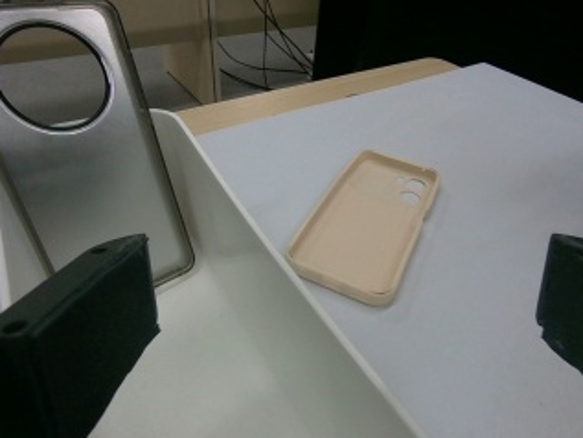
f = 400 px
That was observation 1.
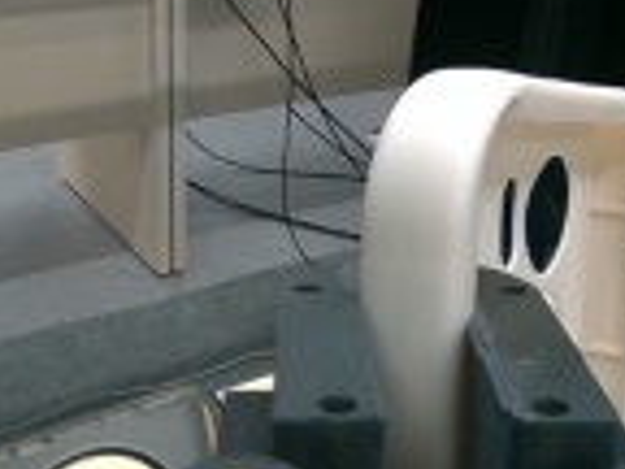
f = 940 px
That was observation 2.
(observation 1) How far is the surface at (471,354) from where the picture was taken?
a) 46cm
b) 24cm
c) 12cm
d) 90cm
b
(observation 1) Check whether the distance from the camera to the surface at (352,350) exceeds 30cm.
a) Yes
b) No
b
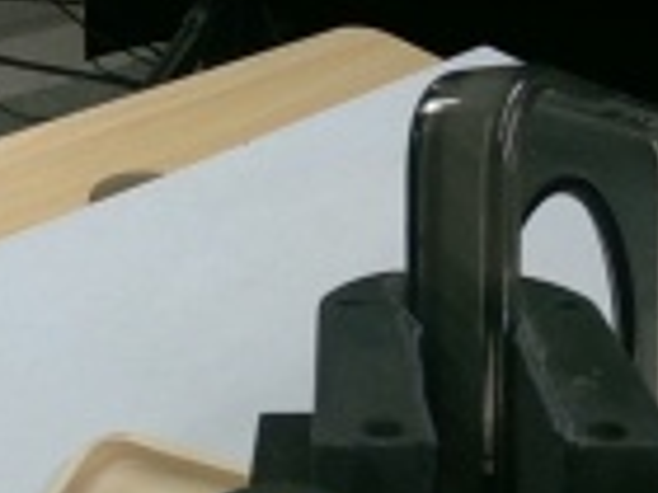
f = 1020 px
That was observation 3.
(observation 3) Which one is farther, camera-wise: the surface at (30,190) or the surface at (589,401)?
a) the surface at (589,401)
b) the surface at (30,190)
b
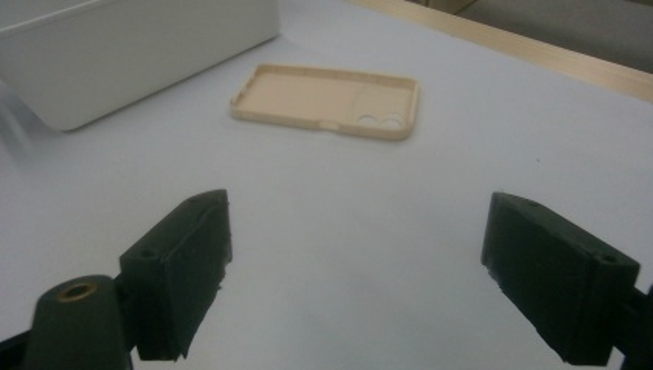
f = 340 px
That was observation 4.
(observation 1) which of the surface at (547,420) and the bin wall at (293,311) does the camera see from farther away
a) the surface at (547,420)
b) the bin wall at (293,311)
a
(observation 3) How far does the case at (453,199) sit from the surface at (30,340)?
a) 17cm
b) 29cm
b
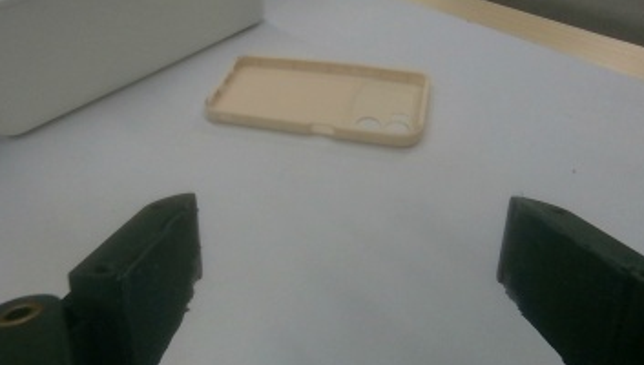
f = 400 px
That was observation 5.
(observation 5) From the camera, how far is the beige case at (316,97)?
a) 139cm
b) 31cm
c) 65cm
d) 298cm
b
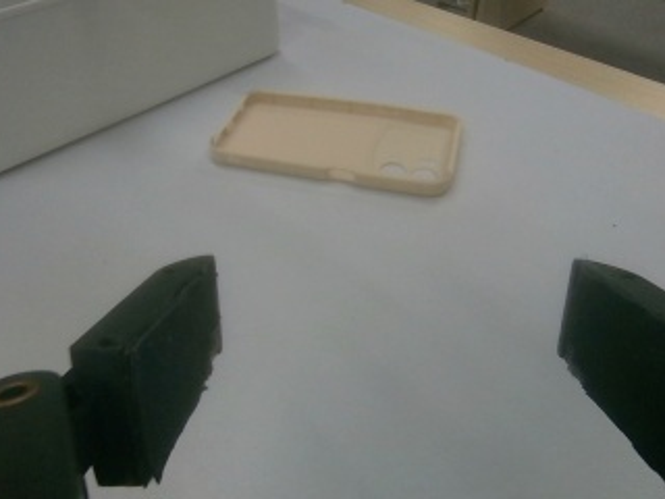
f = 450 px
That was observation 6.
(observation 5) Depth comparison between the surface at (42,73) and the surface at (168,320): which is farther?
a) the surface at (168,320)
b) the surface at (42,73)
b
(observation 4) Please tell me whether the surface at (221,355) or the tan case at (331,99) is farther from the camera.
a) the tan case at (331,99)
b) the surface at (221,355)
a
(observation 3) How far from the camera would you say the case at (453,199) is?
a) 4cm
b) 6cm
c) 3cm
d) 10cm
d
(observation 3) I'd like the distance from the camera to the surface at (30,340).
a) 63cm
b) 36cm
b
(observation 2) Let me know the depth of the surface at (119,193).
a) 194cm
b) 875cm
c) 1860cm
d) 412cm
a
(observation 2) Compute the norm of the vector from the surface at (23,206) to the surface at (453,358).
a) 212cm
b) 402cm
a
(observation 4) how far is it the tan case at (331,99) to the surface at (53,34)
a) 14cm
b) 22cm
b
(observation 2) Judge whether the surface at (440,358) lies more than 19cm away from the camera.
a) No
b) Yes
a
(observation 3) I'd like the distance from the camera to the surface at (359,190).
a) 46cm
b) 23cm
a
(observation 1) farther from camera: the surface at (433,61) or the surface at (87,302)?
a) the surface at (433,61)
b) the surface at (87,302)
a
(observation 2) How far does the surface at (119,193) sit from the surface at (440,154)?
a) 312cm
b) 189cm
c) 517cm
b
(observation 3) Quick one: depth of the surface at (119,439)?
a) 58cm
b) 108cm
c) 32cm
c
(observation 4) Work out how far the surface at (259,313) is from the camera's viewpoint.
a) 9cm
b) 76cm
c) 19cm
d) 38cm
c
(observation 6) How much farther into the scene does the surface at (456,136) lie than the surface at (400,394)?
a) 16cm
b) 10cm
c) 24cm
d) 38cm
b
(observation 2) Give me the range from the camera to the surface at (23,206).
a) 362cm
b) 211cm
b
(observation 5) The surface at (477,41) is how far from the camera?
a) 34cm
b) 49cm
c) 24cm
a
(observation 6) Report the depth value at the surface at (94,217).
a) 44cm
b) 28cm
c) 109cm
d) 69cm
b
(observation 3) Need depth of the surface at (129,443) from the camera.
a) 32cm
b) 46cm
a
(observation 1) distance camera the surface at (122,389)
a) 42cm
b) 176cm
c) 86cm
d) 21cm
d
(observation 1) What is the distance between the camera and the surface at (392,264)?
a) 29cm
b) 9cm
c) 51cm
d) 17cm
a
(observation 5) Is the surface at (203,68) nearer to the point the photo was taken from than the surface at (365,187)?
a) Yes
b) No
b
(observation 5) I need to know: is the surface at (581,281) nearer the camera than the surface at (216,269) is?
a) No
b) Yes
b
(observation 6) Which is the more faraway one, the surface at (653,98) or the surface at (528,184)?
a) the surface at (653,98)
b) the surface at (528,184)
a
